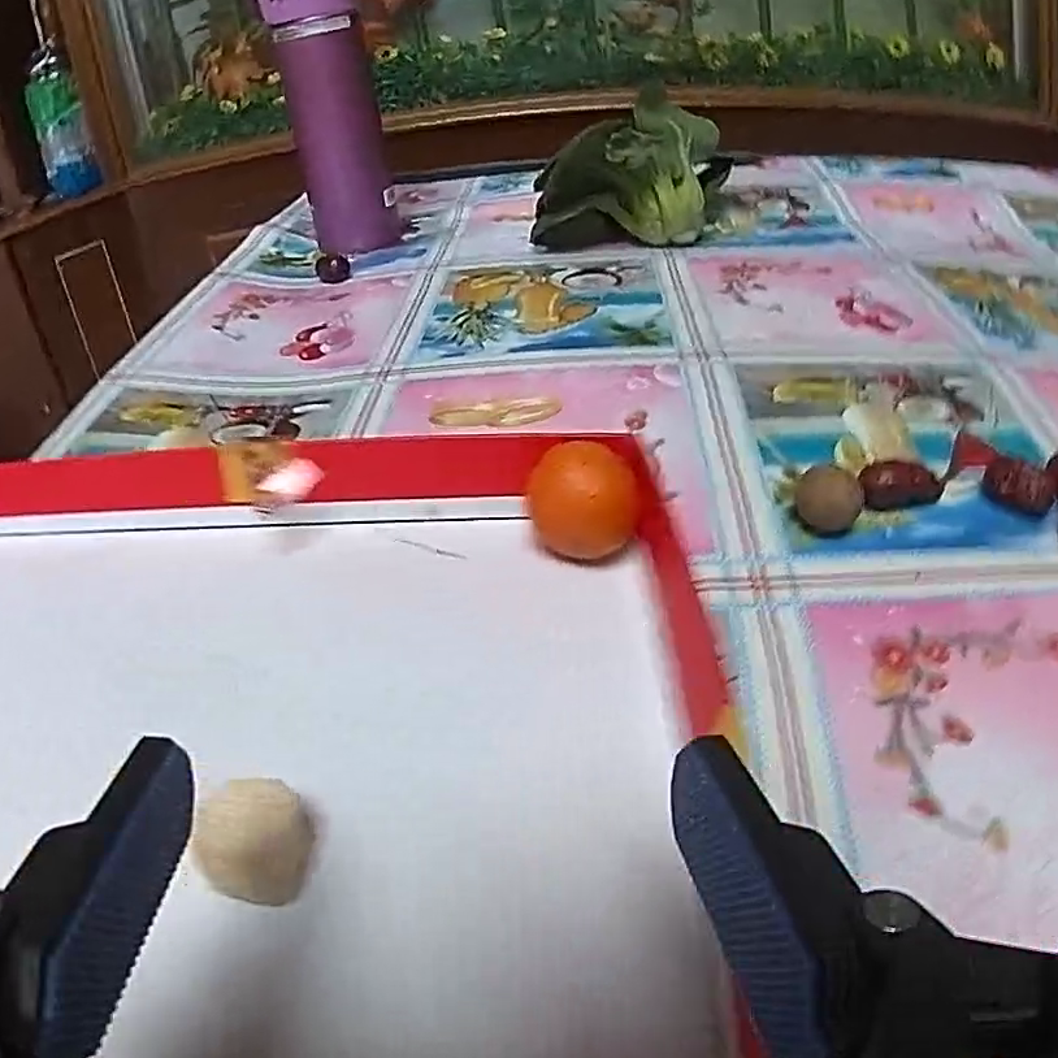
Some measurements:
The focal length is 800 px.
The vector from the orange at pixel [584, 489] to the pale rough fruit at pixel [252, 835] has a length of five inches.
Measured from the camera, the leafy green vegetable at pixel [649, 172] is seventeen inches away.
